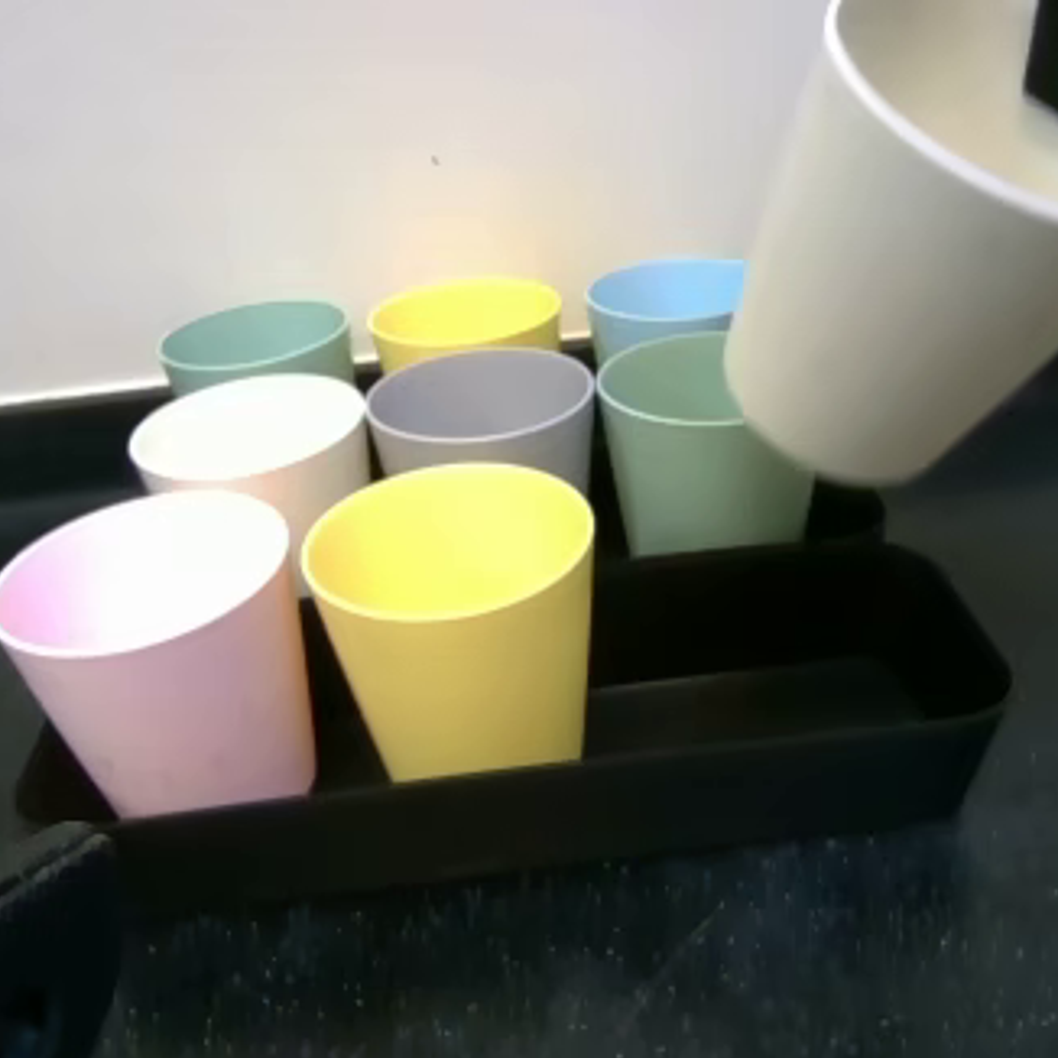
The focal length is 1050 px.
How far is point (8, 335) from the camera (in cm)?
53.3
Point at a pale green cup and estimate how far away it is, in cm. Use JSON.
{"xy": [670, 439], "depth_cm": 35.4}
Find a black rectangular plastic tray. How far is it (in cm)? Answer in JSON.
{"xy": [621, 764], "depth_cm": 27.2}
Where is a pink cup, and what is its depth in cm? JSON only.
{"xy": [150, 653], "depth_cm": 25.3}
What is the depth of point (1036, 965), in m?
0.26
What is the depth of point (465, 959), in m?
0.27
